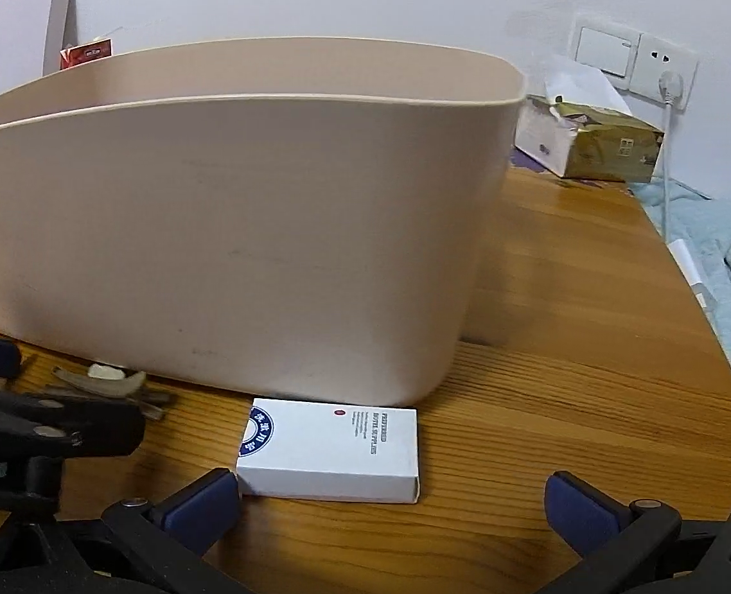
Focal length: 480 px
Query: Is point <360, 56> further away from the camera than the gold carton at pixel <602, 148>?
A. No B. Yes
Result: A
Query: Quick one: depth of the blue emblem at pixel <259, 431>?
A. 30.7 cm B. 15.5 cm C. 60.8 cm
Result: B
Query: I'm checking: the wall socket at pixel <663, 63> further than 70 cm from the camera?
A. Yes B. No
Result: B
